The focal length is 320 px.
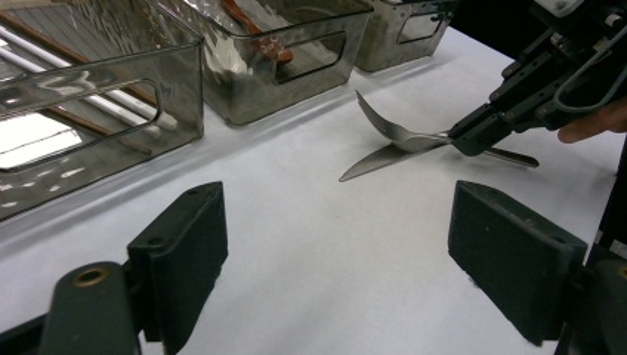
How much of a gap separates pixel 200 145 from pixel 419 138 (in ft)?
0.609

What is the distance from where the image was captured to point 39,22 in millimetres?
296

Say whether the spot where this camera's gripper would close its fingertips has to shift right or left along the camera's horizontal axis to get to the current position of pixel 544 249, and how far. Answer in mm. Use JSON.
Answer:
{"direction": "right", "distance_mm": 40}

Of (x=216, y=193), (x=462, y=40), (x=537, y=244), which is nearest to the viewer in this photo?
(x=537, y=244)

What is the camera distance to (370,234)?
0.214 metres

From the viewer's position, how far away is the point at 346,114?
302 millimetres

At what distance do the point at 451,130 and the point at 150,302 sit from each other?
11.01 inches

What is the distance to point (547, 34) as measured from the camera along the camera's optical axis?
235 mm

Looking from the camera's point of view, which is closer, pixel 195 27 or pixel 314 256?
pixel 314 256

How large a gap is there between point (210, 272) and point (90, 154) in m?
0.141

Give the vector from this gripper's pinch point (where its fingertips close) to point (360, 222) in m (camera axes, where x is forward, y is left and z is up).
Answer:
(0.105, -0.022, -0.023)

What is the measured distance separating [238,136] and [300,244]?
104 millimetres

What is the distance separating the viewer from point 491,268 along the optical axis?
84mm

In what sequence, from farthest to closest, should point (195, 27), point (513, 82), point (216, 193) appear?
point (513, 82)
point (195, 27)
point (216, 193)

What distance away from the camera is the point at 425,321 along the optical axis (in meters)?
0.180

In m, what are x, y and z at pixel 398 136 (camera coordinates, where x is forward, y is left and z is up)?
(0.284, -0.075, 0.036)

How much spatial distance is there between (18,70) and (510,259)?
1.112 feet

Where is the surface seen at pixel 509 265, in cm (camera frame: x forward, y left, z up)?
(7.8, -4.8, -2.1)

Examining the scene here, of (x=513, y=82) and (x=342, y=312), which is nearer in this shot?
(x=342, y=312)

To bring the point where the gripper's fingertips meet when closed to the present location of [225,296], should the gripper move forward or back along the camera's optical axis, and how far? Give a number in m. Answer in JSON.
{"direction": "forward", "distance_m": 0.054}

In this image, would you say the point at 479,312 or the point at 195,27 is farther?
the point at 195,27

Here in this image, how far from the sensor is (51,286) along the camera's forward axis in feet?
0.503

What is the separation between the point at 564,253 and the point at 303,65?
310 millimetres

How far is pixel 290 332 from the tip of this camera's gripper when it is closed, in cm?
8.8

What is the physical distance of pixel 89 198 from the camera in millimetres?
189

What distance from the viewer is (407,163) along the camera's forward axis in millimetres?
271

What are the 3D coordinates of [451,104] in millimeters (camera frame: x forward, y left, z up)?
(357, -155, 82)
